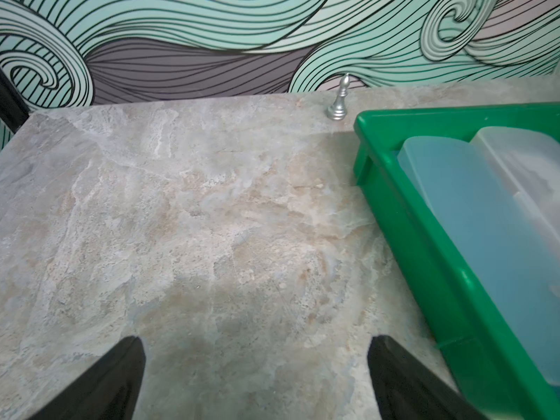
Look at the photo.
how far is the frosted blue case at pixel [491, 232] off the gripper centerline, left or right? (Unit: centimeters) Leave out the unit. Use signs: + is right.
18.9
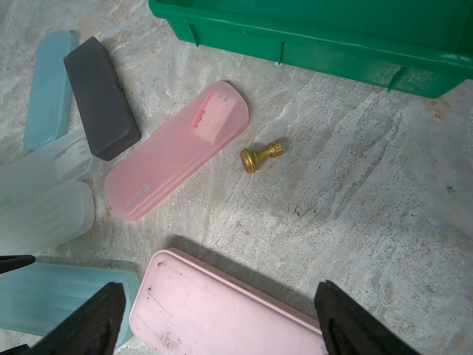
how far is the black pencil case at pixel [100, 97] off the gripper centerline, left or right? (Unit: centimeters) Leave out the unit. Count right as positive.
-16.8
